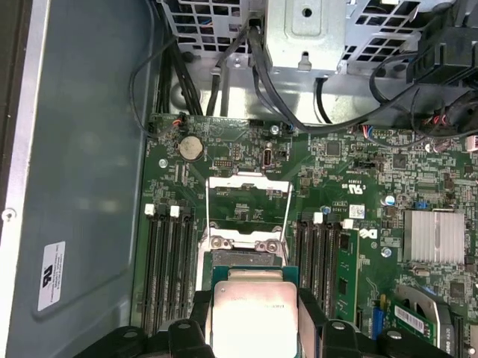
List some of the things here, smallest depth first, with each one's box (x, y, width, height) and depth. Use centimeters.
- black cable: [249, 28, 165, 107], 19.1 cm
- black cable: [128, 37, 48, 102], 22.1 cm
- black RAM slot: [452, 313, 13, 45], 23.6 cm
- silver heatsink: [403, 210, 62, 53], 23.9 cm
- black cable: [206, 22, 42, 94], 24.1 cm
- black RAM slot: [142, 218, 16, 117], 24.3 cm
- black RAM slot: [294, 221, 14, 66], 24.3 cm
- black RAM slot: [324, 223, 17, 95], 24.4 cm
- silver metal bracket: [196, 172, 97, 118], 24.6 cm
- black cable: [369, 51, 49, 62], 24.6 cm
- black RAM slot: [165, 218, 16, 102], 24.7 cm
- black RAM slot: [178, 214, 15, 104], 24.7 cm
- black RAM slot: [155, 216, 15, 116], 24.7 cm
- green motherboard: [131, 115, 347, 227], 25.3 cm
- black cable: [315, 78, 17, 46], 26.7 cm

